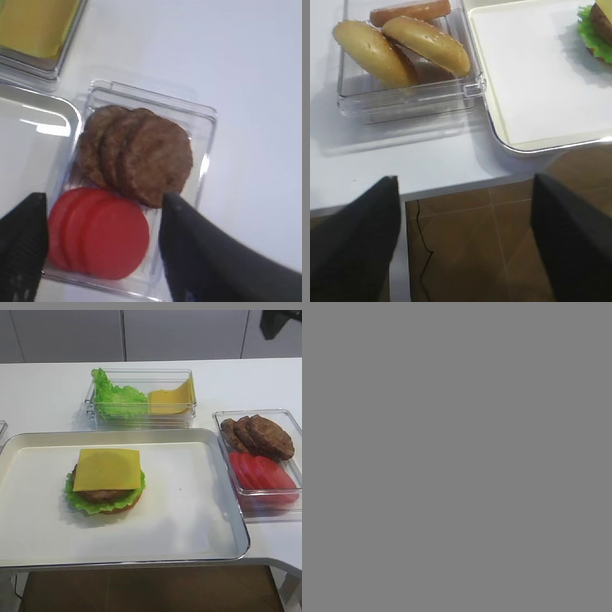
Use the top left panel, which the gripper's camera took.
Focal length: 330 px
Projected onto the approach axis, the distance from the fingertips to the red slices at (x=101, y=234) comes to 15.3 cm.
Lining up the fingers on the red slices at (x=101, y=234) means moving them 0.3 cm left and 12.0 cm down.
